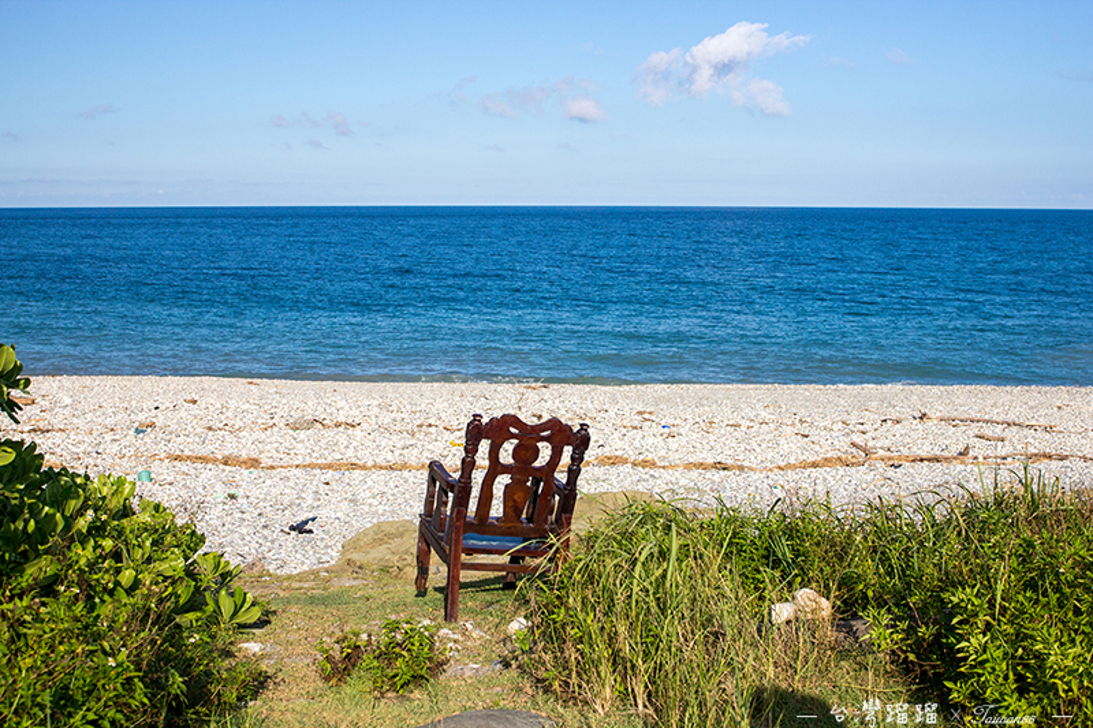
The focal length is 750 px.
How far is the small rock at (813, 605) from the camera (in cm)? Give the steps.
Edges: (792, 603), (829, 603)
True span ≈ 17.9 cm
Apparent span = 829 − 792 = 37 px
Distance from the camera = focal length × true span / apparent span = 750 × 17.9 / 37 = 362.8 cm
